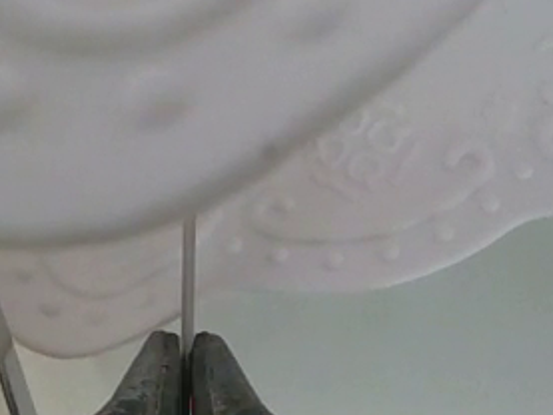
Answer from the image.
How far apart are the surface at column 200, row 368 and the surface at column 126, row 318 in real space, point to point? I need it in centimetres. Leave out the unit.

4.5

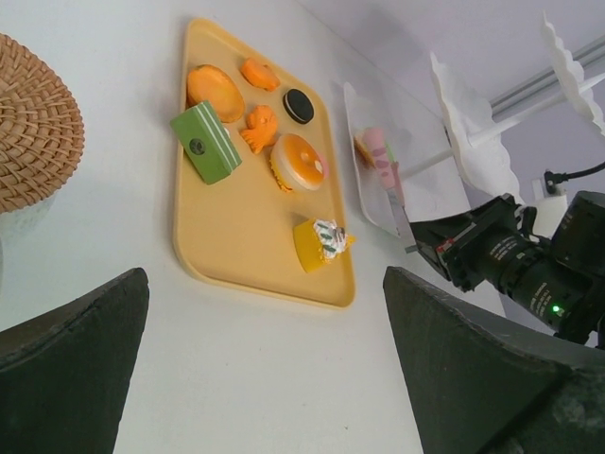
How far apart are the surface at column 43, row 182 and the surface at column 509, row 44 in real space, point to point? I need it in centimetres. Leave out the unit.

89.8

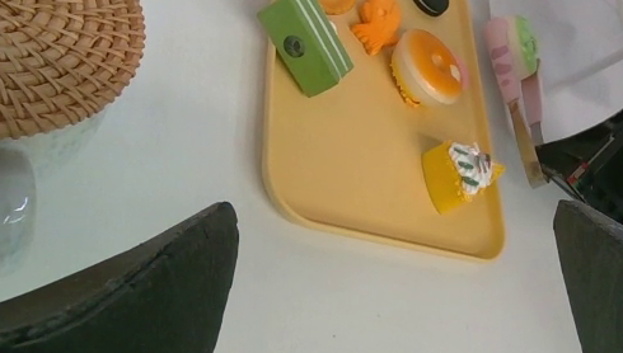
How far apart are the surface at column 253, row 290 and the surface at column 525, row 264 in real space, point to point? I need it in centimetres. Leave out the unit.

26.4

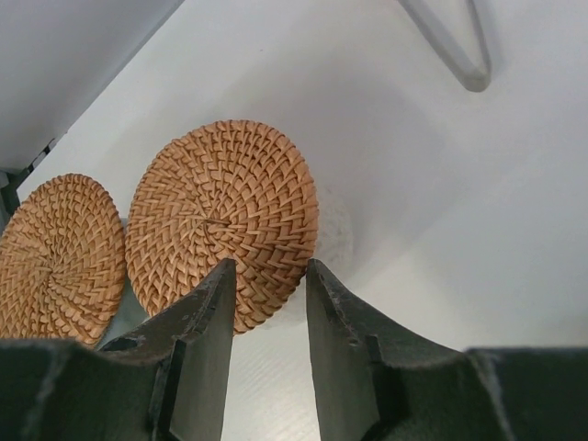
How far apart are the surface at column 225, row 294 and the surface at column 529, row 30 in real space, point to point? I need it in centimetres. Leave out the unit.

22.6

